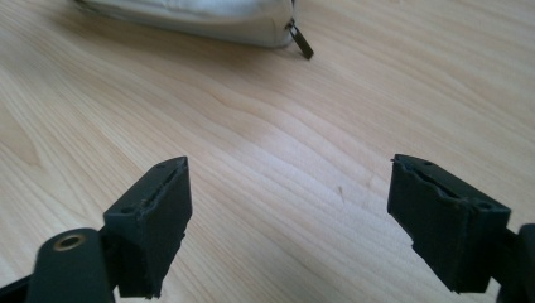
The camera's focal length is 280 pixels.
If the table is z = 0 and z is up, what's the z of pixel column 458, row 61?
0.0 centimetres
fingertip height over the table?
5.0 centimetres
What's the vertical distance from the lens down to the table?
15.1 centimetres
